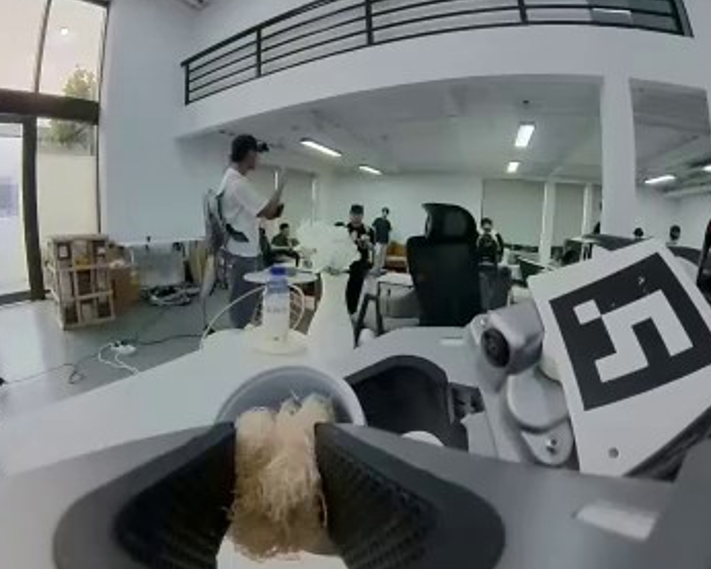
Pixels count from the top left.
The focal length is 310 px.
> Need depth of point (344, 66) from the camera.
About 2.84 metres.
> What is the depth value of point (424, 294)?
About 1.27 metres.
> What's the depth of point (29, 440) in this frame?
About 0.26 metres.
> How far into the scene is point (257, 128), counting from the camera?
About 4.38 metres.
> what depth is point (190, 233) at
About 4.31 metres.
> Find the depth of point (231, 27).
About 3.38 metres.
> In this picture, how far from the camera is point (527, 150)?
About 4.81 metres.
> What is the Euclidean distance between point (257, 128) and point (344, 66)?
About 2.11 metres.
